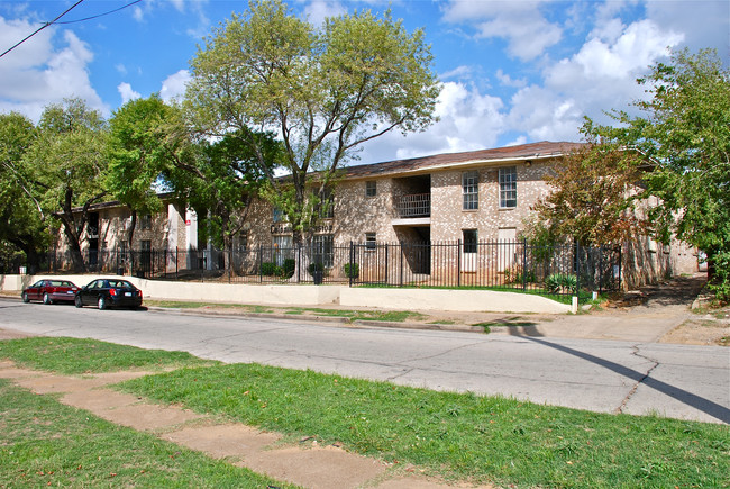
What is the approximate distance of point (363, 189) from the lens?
102ft

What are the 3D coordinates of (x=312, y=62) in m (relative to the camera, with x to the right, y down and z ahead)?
(-2.60, -9.05, 26.55)

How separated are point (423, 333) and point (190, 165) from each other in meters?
23.6

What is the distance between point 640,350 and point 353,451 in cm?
830

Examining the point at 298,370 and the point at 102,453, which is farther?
the point at 298,370

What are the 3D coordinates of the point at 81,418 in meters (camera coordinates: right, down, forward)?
(-3.05, 1.87, 5.75)

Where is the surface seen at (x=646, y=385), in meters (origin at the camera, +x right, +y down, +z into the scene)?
(3.93, 1.96, 7.46)

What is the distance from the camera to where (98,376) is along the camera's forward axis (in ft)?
27.1

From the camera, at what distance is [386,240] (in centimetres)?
2986

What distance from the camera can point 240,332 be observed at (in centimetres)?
1448

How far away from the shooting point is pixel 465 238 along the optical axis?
88.9ft

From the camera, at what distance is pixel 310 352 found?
35.9 feet

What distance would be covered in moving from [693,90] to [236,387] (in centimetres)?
1750

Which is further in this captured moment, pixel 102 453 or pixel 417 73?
pixel 417 73

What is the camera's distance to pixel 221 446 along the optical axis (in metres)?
4.95

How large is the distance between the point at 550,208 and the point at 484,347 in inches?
447

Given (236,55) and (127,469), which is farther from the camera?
(236,55)

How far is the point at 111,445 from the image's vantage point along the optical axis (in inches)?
190

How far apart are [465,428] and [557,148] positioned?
852 inches

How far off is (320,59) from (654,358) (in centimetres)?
2101

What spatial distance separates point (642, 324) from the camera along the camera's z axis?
1474cm

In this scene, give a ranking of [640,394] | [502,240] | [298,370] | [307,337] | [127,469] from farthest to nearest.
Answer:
[502,240] > [307,337] > [298,370] > [640,394] > [127,469]

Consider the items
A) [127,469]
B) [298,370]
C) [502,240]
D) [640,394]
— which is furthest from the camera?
[502,240]
